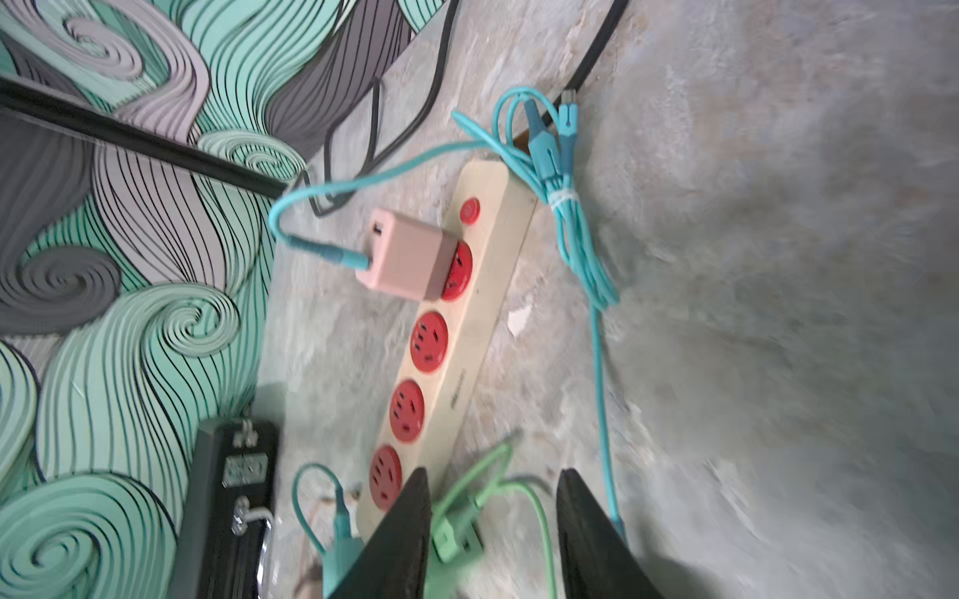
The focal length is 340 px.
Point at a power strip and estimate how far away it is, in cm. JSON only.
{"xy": [494, 202], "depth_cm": 19.3}
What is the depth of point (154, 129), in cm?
54.2
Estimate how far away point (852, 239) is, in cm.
11.4
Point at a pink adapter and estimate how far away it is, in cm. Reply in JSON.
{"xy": [411, 248], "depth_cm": 18.2}
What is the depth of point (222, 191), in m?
0.619
